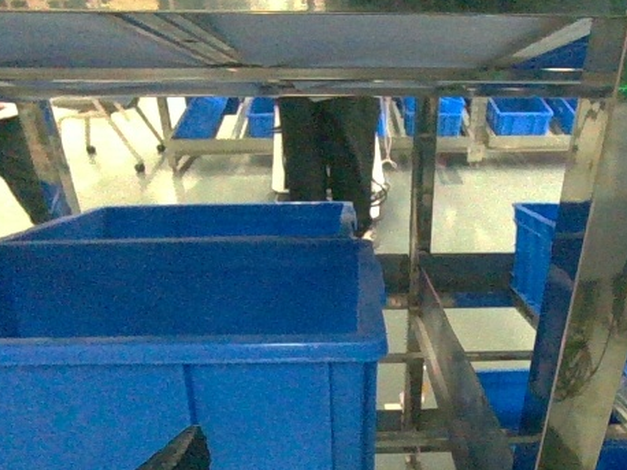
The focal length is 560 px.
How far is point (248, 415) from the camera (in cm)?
39.9
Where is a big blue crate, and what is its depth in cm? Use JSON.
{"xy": [73, 366], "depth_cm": 37.7}
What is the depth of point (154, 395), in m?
0.387
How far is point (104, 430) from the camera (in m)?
0.399
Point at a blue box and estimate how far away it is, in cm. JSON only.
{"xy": [326, 218], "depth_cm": 94.9}
